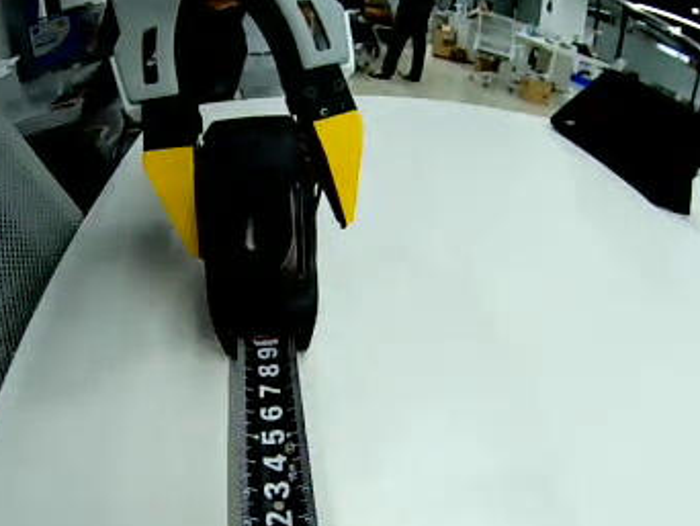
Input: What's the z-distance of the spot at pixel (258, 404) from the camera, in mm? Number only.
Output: 144
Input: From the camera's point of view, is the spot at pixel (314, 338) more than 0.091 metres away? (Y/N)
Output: Y.
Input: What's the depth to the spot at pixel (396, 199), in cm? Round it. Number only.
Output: 29
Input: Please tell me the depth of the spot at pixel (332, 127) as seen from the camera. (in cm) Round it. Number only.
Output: 17
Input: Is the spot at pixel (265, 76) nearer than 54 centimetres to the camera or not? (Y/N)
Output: N.
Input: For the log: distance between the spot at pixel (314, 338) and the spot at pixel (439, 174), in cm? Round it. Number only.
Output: 19
